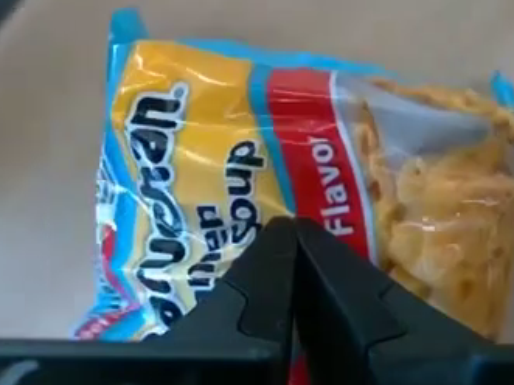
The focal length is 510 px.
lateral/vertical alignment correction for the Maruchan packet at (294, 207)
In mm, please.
1 millimeter left, 8 millimeters up.
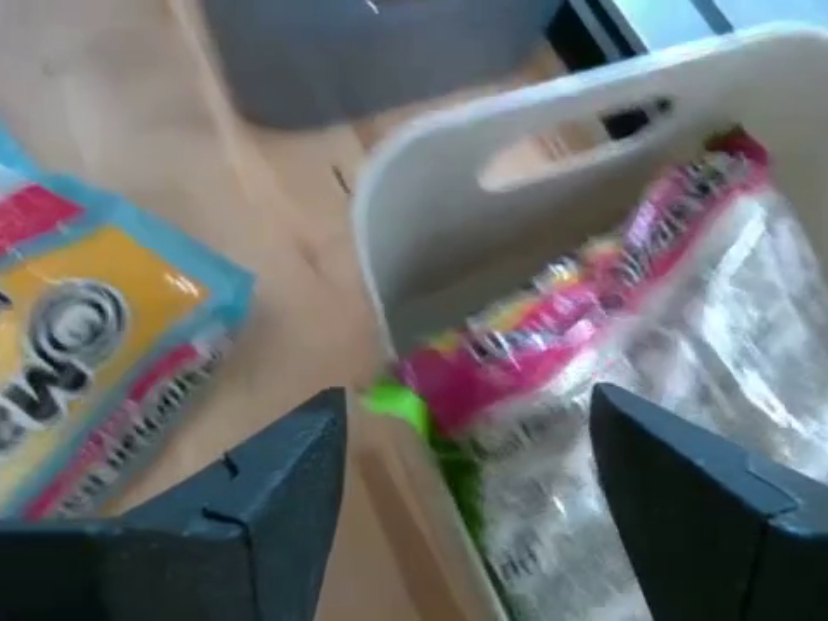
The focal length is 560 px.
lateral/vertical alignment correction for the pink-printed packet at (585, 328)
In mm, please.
23 millimeters right, 11 millimeters up.
